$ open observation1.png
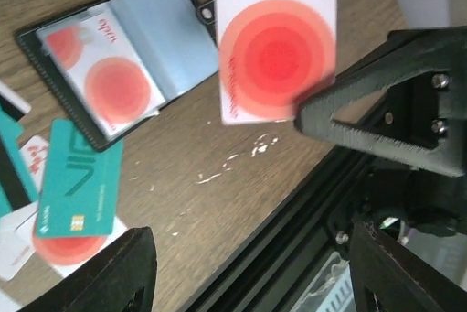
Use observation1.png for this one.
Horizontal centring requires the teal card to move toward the right.
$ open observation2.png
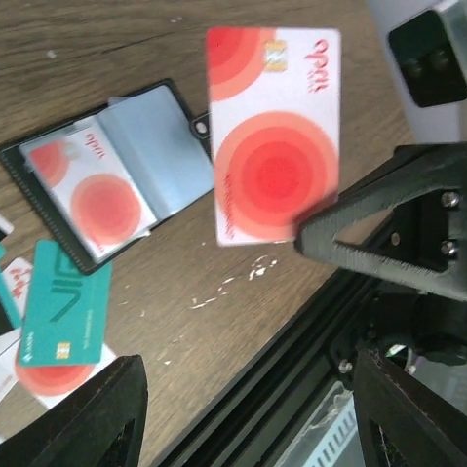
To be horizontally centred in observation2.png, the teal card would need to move right.
